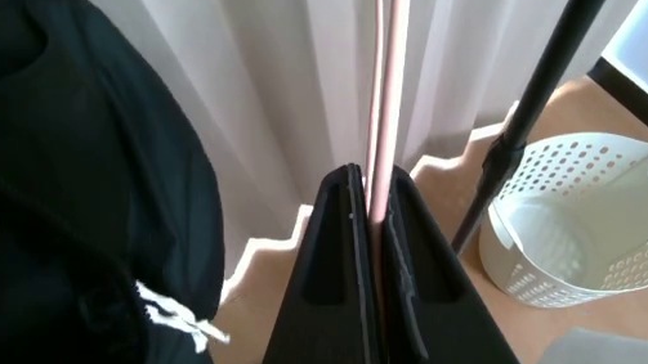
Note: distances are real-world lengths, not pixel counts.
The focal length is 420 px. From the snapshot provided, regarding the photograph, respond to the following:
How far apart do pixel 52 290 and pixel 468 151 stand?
122.5 centimetres

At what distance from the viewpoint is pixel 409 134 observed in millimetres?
1061

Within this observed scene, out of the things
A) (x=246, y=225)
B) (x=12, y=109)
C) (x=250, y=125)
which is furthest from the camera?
(x=246, y=225)

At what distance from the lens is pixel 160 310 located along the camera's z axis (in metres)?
0.299

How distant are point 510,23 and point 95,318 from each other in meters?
0.940

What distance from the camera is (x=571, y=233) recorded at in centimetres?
111.3

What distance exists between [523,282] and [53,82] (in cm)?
94.8

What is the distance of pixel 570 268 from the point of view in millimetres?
1073

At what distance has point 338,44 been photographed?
696 millimetres

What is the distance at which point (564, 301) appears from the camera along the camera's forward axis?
3.082ft

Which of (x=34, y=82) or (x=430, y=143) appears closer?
(x=34, y=82)

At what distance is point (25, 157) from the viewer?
0.711 ft

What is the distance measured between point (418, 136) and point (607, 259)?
55.7 cm

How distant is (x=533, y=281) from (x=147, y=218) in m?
0.836

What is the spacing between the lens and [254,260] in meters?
1.212

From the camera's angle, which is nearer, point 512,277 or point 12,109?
point 12,109

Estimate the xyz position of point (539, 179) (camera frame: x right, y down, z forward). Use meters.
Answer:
(0.565, -0.007, 1.087)

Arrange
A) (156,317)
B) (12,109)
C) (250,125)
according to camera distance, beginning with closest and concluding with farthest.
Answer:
1. (12,109)
2. (156,317)
3. (250,125)

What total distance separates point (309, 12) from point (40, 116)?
463 millimetres

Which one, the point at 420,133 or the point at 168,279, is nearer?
the point at 168,279

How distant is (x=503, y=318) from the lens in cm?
105.8

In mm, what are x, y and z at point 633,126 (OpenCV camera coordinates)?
(952, -171, 1267)

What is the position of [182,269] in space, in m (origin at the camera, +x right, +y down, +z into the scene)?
(-0.112, 0.069, 0.331)
